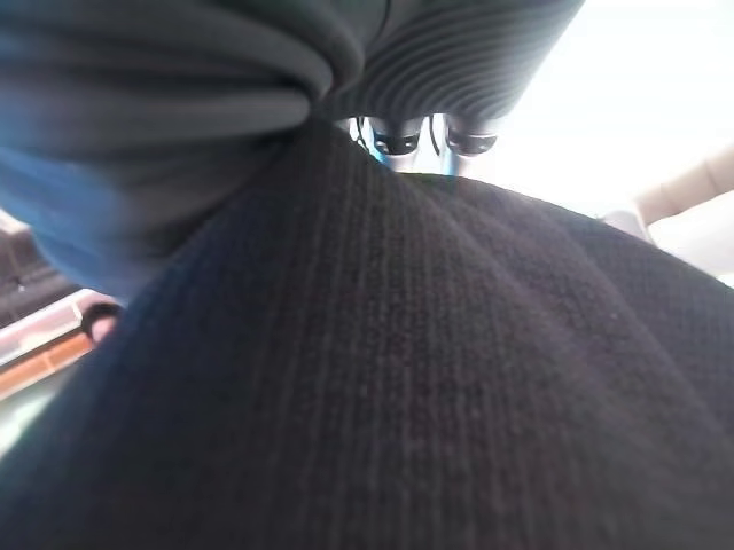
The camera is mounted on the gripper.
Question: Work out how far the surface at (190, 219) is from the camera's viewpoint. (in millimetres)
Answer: 62 mm

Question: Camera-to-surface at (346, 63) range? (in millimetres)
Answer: 65 mm

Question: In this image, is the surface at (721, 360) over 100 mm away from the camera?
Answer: No

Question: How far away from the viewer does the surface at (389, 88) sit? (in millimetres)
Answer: 85 mm

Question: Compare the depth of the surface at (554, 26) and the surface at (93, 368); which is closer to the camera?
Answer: The surface at (93, 368)

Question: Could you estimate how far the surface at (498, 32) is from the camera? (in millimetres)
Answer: 71 mm

